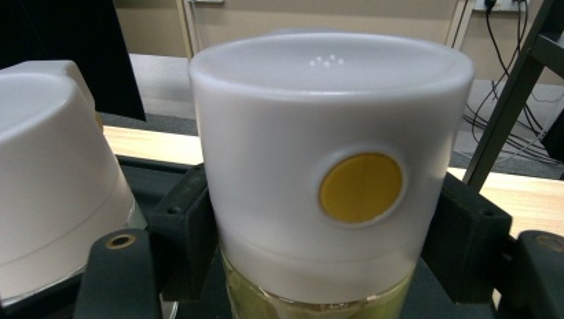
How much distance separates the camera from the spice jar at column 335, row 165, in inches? Approximately 1.7 in.
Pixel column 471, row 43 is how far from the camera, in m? Its depth is about 1.193 m.
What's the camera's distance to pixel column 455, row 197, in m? That's 0.070 m.
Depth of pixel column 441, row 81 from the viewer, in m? 0.043 m from the camera.
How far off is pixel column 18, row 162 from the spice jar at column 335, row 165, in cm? They're about 7.9 cm apart.
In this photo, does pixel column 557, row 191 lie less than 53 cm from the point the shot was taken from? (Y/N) Y
